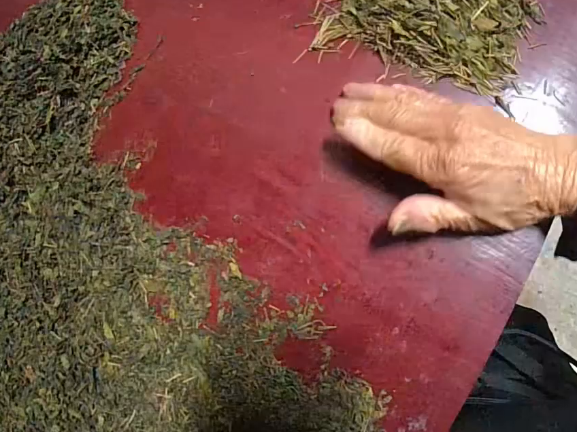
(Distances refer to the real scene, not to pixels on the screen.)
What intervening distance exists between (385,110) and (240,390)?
206mm

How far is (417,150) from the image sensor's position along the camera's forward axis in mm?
225

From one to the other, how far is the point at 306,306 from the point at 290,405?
0.069 metres

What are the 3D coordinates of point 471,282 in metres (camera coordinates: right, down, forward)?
(0.118, 0.042, 0.250)

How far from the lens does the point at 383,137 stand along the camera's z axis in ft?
0.771

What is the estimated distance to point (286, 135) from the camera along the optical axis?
291 mm

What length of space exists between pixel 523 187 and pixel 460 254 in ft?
0.215

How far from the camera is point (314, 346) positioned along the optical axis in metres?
0.269

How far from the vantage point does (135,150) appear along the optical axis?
0.317m

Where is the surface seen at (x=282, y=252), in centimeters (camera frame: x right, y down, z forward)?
(-0.4, 2.4, 28.0)

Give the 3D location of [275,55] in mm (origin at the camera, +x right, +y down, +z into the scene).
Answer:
(-14, -121, 301)

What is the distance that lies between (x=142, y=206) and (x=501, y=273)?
0.262 m

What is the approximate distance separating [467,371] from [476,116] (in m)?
0.166

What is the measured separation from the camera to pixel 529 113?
25.2 cm

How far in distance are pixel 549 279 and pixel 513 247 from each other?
24.96 inches

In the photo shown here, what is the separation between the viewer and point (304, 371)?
0.877ft

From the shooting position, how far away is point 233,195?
0.293m

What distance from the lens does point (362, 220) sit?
271mm
